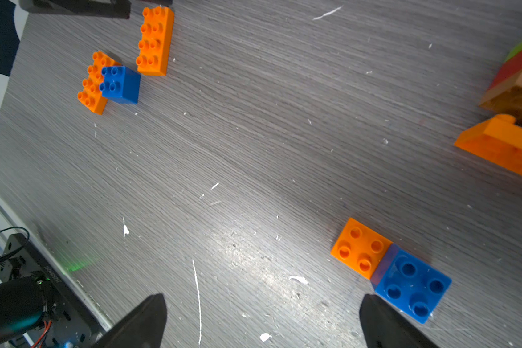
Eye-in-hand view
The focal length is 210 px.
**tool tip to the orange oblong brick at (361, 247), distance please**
9.1 centimetres.

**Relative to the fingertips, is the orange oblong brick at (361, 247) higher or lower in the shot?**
Higher.

